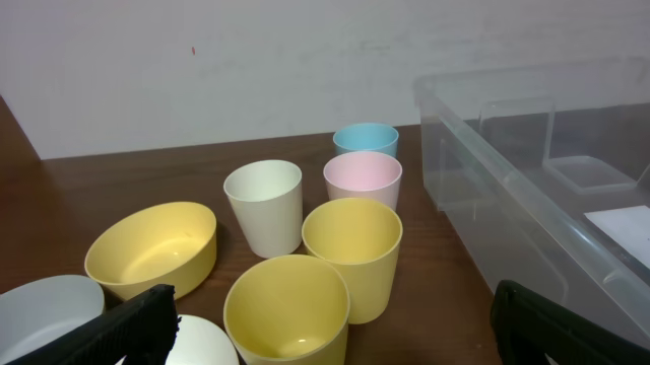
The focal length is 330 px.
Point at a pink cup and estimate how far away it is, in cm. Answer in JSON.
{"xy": [362, 172], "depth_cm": 35.6}
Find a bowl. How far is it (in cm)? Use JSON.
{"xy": [154, 249], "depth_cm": 37.0}
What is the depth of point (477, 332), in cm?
25.7
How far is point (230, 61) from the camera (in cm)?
54.4
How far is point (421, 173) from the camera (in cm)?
46.4
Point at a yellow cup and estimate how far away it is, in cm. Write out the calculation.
Location: (352, 226)
Opposite edges: (333, 201), (389, 295)
Size in the image = √((389 - 333)² + (295 - 201)²) = 109 px
Physical size ≈ 8.9 cm
Depth = focal length × physical size / size in the image = 330 × 8.9 / 109 = 26.9 cm
